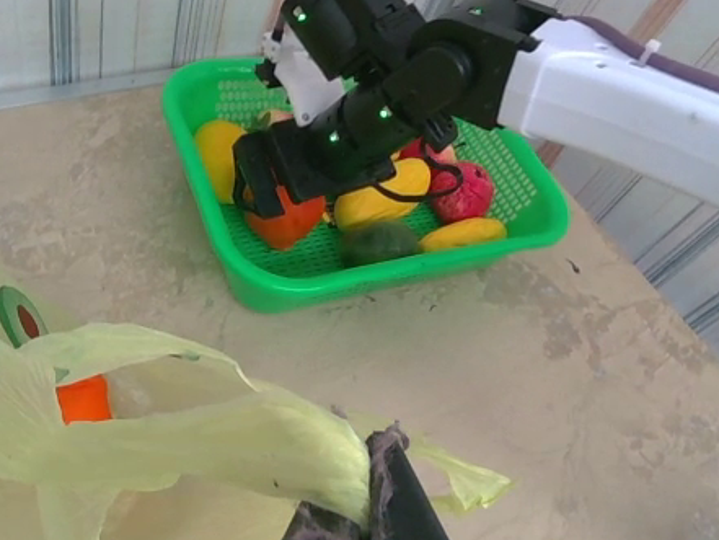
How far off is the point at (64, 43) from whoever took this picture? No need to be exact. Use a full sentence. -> In this image, the depth of the point at (64, 43) is roughly 63 centimetres.
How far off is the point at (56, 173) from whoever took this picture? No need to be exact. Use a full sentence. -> In this image, the depth of the point at (56, 173) is roughly 58 centimetres.
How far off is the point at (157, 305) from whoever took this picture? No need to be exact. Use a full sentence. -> In this image, the depth of the point at (157, 305) is roughly 54 centimetres.
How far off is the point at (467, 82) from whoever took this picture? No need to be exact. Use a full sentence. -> In this image, the depth of the point at (467, 82) is roughly 36 centimetres.
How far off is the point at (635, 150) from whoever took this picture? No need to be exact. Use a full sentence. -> In this image, the depth of the point at (635, 150) is roughly 34 centimetres.
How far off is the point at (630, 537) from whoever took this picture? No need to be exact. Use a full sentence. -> In this image, the depth of the point at (630, 537) is roughly 57 centimetres.
